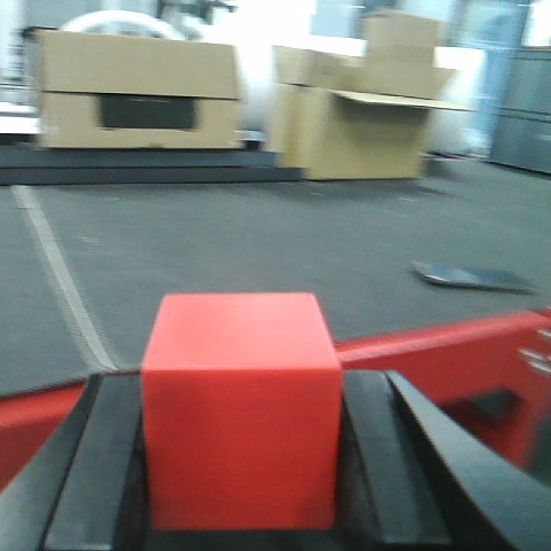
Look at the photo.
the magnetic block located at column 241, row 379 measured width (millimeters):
33
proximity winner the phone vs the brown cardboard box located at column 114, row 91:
phone
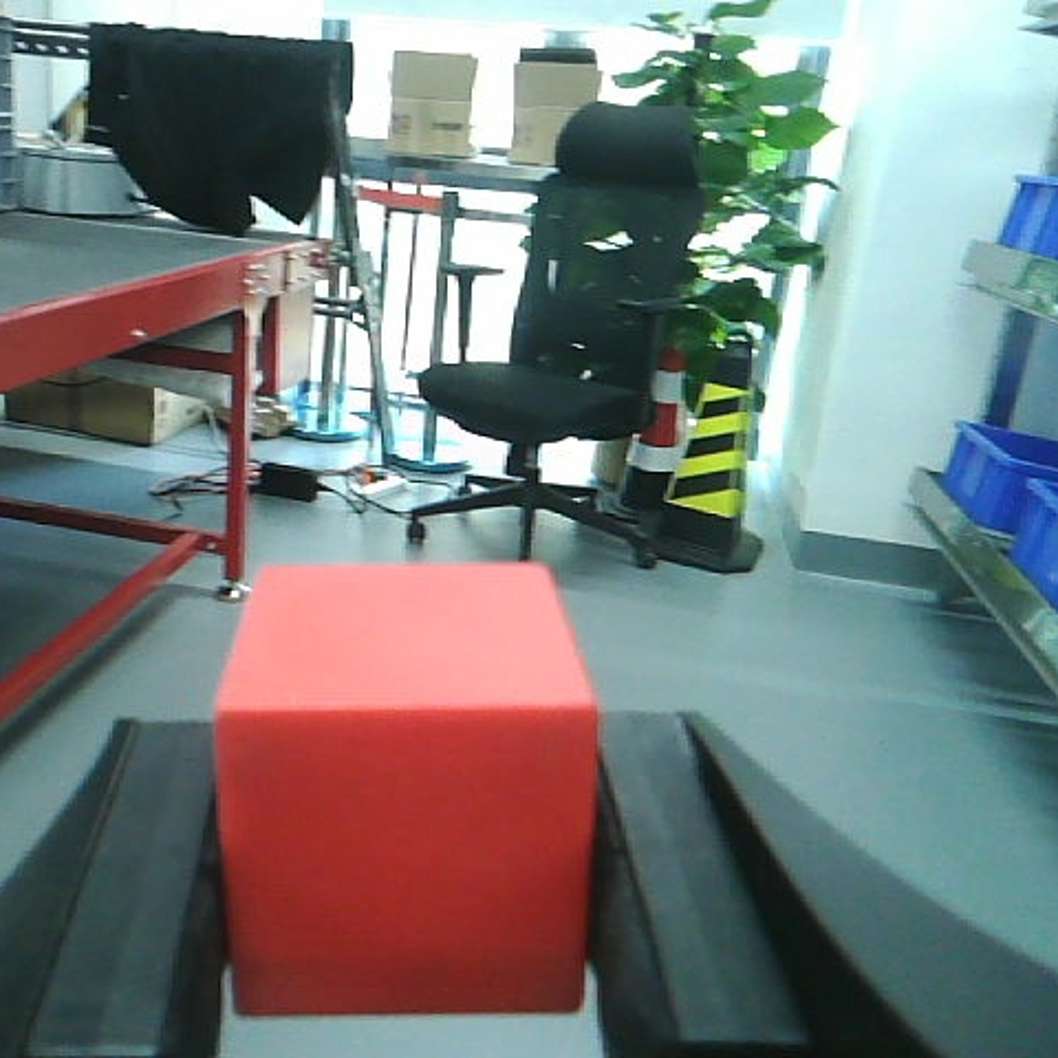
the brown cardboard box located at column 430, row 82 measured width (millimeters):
237
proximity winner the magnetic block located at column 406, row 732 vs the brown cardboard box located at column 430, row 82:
magnetic block
